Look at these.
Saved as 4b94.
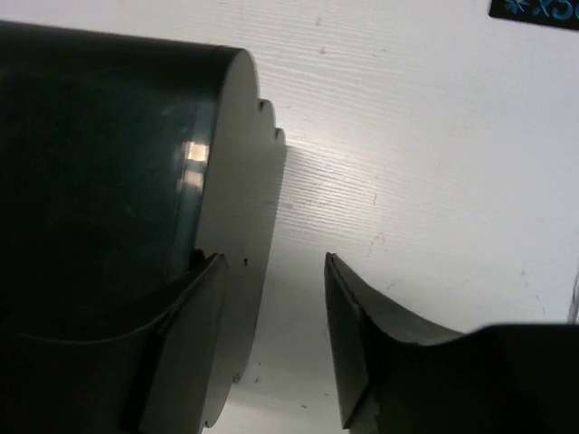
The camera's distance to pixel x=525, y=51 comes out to 28.9 cm.
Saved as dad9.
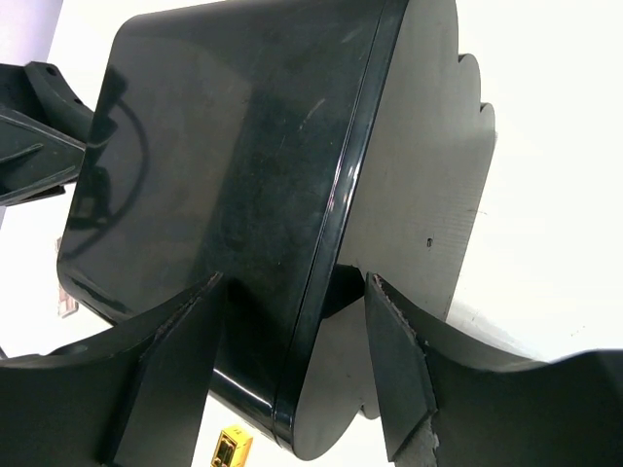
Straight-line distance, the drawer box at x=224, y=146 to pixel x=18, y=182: 18.0 cm.
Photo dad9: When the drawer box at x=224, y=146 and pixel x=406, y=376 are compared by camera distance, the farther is the drawer box at x=224, y=146.
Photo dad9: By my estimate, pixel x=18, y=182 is 25.0 cm from the camera.
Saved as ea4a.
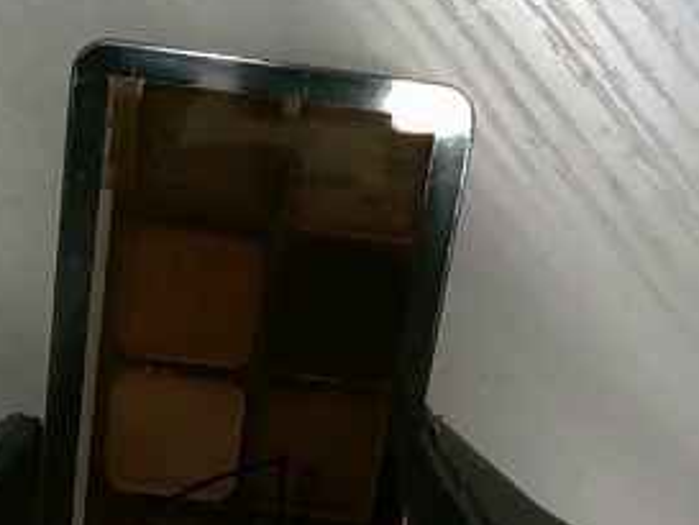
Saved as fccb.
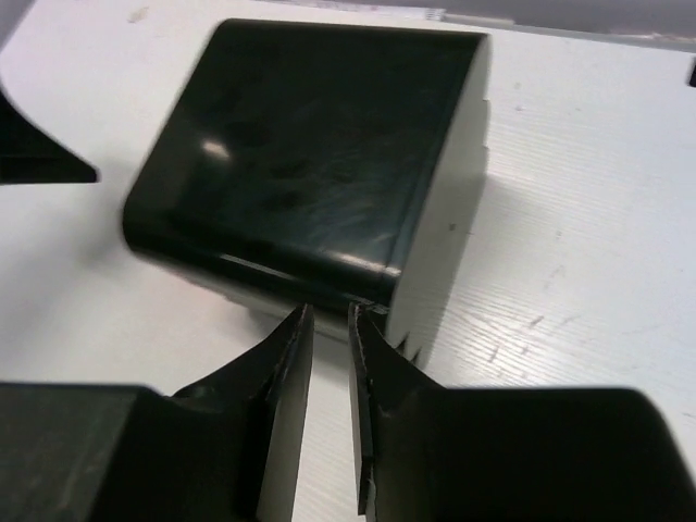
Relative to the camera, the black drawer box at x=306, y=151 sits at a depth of 24.1 cm.
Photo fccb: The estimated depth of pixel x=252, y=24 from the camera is 29.0 cm.
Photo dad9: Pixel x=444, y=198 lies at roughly 21.0 cm from the camera.
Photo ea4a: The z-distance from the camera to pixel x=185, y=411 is 13.6 cm.
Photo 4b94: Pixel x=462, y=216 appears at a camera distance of 29.0 cm.
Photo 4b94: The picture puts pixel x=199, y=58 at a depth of 12.5 cm.
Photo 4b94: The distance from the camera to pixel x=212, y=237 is 13.9 cm.
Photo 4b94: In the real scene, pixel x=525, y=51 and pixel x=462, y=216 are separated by 14.5 cm, point to point.
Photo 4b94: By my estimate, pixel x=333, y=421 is 29.7 cm from the camera.
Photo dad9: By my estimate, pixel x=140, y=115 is 20.0 cm from the camera.
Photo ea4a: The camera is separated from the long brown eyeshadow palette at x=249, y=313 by 13.4 cm.
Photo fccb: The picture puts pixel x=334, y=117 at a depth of 24.3 cm.
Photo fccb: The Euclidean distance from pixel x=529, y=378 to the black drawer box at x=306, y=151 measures 24.7 cm.
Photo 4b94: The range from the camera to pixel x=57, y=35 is 13.3 cm.
